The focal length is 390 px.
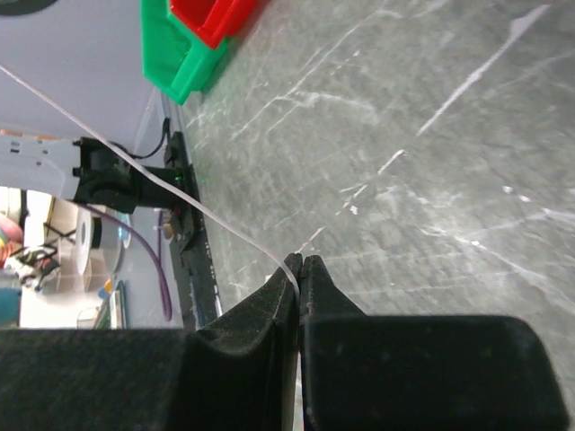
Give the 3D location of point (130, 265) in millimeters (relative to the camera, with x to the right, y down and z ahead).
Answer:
(-335, 107, 866)

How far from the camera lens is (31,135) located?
2.761ft

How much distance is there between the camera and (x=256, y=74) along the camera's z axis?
457 mm

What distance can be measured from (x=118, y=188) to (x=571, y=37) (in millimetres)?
512

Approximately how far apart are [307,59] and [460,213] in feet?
0.733

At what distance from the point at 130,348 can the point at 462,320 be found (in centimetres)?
2.8

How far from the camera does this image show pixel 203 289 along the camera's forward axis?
0.536 metres

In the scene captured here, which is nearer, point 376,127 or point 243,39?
point 376,127

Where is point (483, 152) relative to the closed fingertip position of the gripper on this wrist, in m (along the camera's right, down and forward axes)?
(0.108, -0.055, 0.069)

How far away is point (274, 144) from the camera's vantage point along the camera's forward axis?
413mm

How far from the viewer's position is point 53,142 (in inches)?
20.00

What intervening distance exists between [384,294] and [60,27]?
0.698 meters

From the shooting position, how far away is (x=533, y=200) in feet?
0.636

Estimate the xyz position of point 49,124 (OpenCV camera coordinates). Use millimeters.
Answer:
(-481, -185, 827)

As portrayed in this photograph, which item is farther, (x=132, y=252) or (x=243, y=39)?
(x=132, y=252)

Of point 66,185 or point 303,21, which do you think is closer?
point 303,21

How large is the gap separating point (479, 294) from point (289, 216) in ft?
0.662

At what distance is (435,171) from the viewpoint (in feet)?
0.806

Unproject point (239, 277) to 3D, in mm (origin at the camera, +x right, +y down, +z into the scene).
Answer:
(-55, 72, 458)

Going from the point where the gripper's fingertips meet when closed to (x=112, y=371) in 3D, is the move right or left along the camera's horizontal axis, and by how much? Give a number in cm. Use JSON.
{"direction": "left", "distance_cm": 2.1}

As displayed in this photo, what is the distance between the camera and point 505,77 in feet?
0.689

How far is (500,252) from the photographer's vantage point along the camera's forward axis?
0.207 metres

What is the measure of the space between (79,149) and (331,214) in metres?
0.369

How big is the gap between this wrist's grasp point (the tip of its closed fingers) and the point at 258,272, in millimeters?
278

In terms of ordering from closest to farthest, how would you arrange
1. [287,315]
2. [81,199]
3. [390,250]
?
[287,315] < [390,250] < [81,199]

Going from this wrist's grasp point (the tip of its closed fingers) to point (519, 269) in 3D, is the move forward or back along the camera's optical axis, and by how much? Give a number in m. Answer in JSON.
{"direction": "forward", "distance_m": 0.048}

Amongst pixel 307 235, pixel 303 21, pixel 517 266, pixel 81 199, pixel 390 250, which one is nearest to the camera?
pixel 517 266
